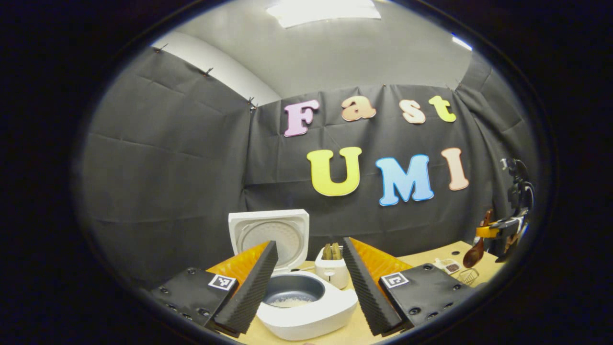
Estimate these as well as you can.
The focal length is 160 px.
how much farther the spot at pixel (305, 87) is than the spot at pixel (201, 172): 73.2 inches
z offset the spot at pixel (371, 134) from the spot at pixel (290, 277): 18.6 inches
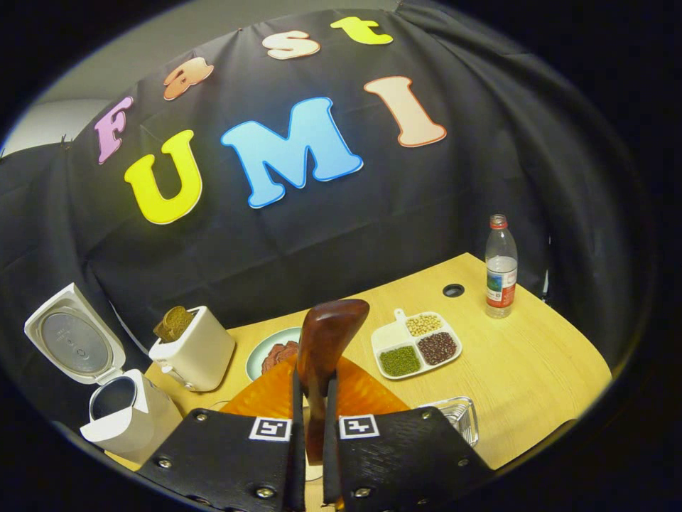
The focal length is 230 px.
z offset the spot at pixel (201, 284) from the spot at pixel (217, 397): 11.8 inches
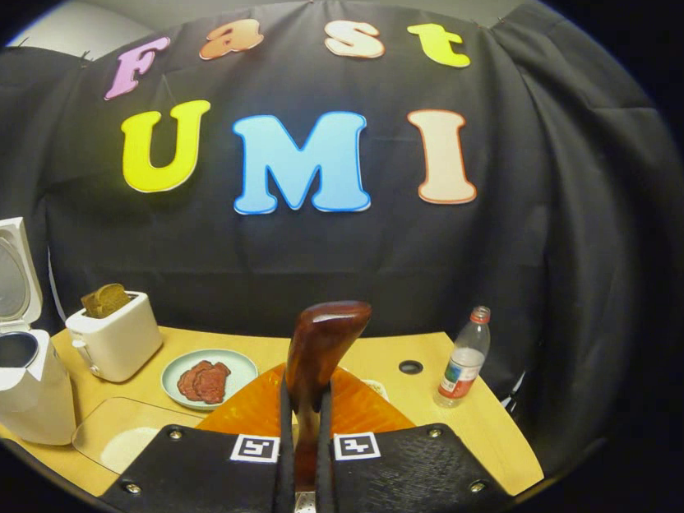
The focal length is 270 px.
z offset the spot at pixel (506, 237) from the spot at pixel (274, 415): 22.8 inches
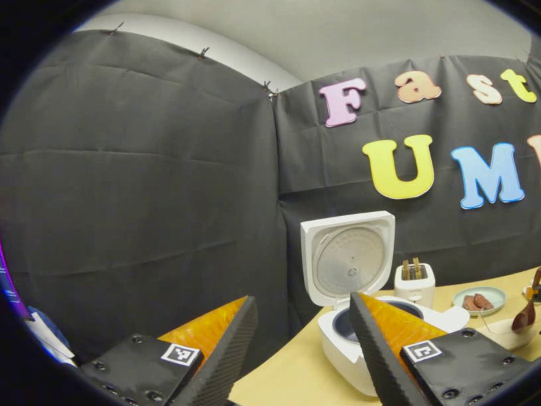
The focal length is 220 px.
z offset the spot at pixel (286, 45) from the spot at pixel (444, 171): 53.8 inches
